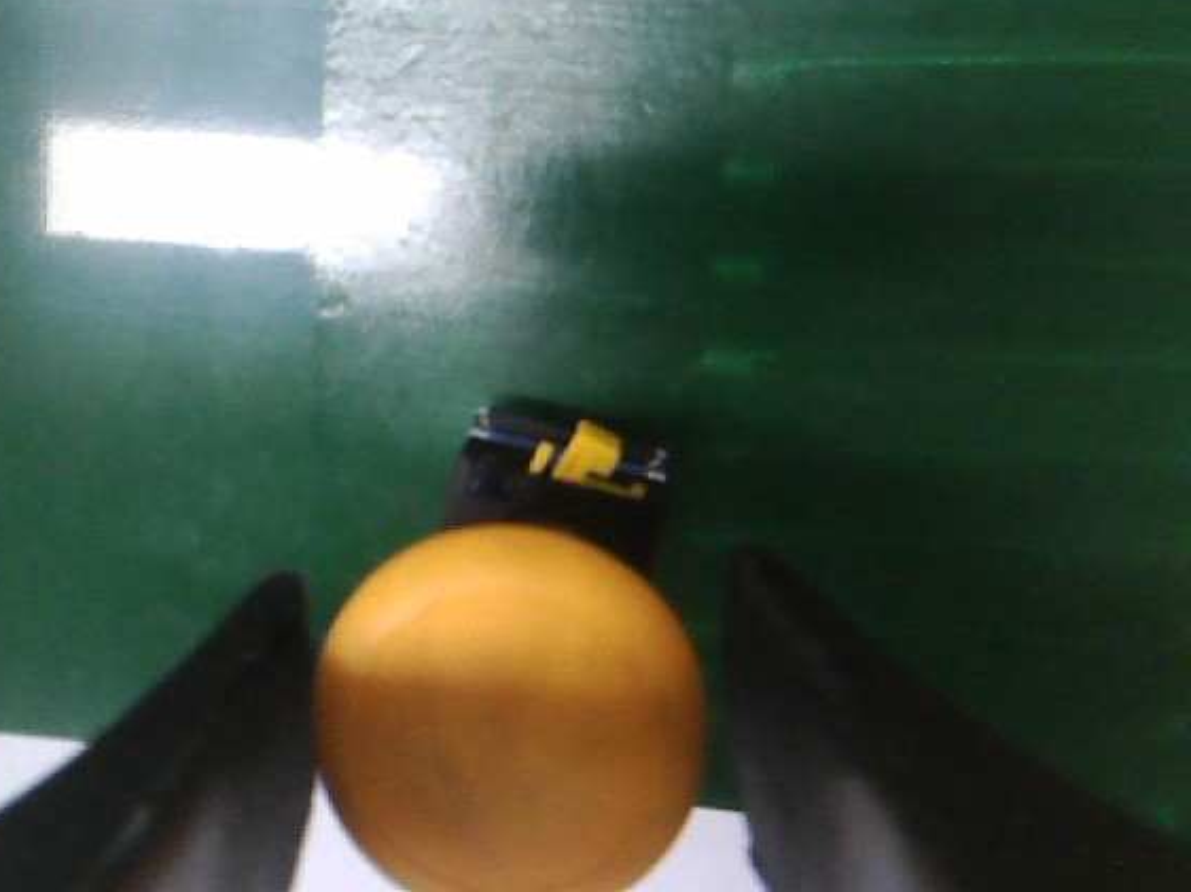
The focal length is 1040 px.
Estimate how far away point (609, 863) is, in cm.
10.3
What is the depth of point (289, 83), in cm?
16.6
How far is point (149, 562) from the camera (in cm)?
17.7
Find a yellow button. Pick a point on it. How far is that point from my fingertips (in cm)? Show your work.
Where the fingertips would meet: pixel (533, 644), depth ≈ 11.7 cm
Yellow button: pixel (507, 704), depth ≈ 10.3 cm
Ahead = object depth − fingertip depth = 10.3 − 11.7 = -1.4 cm
Right of the fingertips ≈ -0.3 cm
Down from the fingertips ≈ 0.2 cm
Total distance = √(ahead² + right² + down²) = √((-1.4)² + (-0.3)² + 0.2²) = 1.4 cm
